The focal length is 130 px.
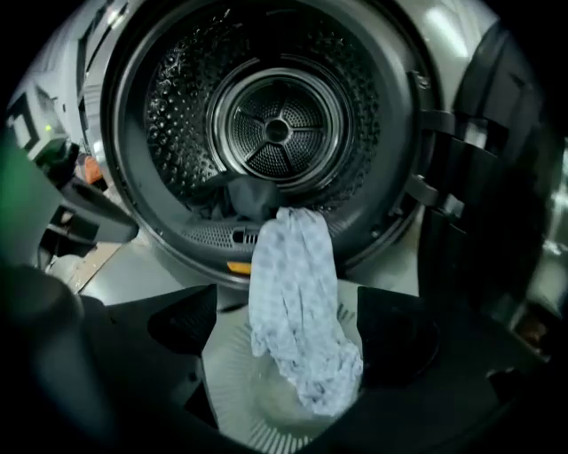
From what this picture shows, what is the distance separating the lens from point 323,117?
1.396 ft

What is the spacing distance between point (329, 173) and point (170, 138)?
0.587 meters

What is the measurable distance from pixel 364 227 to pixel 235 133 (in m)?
0.601

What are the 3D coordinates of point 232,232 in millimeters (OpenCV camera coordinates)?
(-95, 15, 237)

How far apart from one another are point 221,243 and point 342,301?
23.6 centimetres

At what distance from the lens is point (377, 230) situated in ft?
0.517

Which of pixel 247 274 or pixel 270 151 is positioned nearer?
pixel 247 274

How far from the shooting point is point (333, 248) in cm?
19.2

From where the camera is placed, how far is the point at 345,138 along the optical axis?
427 millimetres

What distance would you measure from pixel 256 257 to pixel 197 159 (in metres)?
0.468

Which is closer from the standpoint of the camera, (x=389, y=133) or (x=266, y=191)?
(x=389, y=133)

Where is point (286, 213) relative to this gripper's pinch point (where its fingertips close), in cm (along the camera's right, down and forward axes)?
(1.1, -7.2, 11.6)

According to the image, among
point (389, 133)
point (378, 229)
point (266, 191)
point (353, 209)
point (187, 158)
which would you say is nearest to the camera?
point (389, 133)

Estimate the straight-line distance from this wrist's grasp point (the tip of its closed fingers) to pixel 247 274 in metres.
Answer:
0.158

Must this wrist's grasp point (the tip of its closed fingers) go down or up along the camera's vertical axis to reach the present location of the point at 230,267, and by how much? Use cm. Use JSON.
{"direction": "down", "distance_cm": 2.8}

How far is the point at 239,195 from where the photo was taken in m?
0.281

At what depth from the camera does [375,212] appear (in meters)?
0.147

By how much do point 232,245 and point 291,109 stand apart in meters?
0.529

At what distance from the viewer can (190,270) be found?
0.247 meters

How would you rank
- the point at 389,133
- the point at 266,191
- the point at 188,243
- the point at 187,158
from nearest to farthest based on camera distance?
the point at 389,133 → the point at 188,243 → the point at 266,191 → the point at 187,158

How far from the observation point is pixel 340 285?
0.583 feet

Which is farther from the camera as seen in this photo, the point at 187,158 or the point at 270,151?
the point at 270,151

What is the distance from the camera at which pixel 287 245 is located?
0.193 m

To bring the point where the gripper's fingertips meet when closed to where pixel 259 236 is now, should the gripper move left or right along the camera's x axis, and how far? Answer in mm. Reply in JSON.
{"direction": "left", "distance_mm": 31}

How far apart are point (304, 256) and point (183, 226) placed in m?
0.246

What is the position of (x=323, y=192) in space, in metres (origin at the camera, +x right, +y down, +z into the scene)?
(0.168, -0.134, 0.544)

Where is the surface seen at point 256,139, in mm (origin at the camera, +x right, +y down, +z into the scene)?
(-116, -358, 503)
